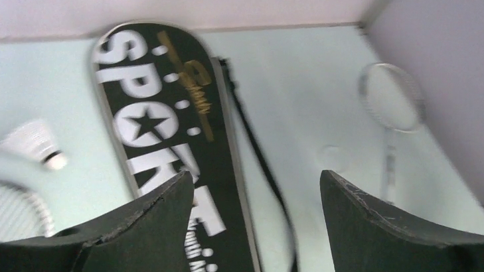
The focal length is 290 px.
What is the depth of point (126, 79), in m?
0.544
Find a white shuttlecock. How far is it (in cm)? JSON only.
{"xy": [30, 142], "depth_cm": 41.9}
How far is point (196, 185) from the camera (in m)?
0.493
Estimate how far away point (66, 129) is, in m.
0.480
